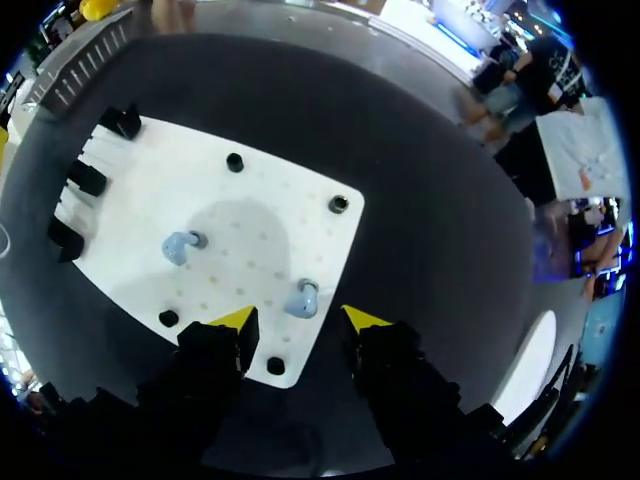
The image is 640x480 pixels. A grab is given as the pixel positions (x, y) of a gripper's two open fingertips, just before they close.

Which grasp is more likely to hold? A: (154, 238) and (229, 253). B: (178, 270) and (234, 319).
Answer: A

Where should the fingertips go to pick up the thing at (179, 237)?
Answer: [[164, 239], [217, 257]]

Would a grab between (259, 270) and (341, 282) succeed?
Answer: No

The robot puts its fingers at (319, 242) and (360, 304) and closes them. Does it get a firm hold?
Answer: No

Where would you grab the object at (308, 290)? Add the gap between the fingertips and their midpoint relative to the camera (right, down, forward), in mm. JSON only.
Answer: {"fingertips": [[284, 281], [322, 317]], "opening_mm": 34, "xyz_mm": [-2, 42, 130]}

